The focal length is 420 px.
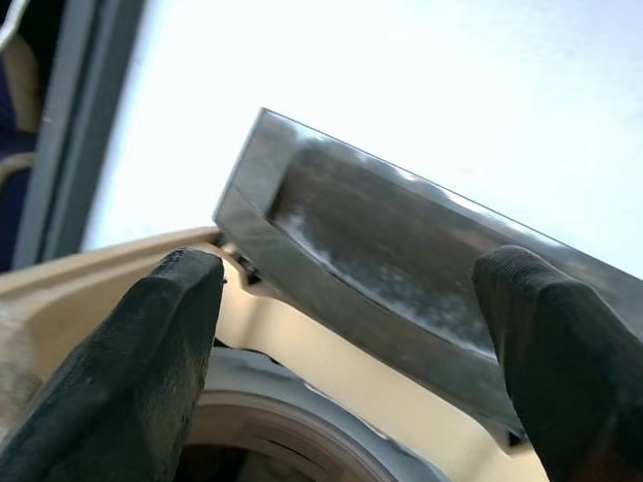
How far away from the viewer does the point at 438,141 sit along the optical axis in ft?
1.55

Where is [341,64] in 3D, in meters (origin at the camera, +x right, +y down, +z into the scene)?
(0.024, -0.213, 0.499)

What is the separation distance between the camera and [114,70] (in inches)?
24.53

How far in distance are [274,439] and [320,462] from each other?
2.08 inches

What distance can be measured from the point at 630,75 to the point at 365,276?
0.32 m

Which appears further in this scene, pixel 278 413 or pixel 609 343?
pixel 278 413

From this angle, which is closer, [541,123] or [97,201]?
[541,123]

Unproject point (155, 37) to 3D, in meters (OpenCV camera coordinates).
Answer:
(-0.241, -0.295, 0.600)

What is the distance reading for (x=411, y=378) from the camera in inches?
14.45

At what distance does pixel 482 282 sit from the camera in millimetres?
100

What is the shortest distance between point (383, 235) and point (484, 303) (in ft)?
0.88

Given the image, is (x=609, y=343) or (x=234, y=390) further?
(x=234, y=390)

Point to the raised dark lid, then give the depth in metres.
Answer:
(407, 262), 0.361 metres

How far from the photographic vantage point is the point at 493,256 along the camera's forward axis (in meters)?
0.10

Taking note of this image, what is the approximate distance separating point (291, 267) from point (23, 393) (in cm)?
22.1

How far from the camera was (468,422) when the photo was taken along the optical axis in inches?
14.32

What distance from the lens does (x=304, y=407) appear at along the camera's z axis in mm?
430

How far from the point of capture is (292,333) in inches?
16.28
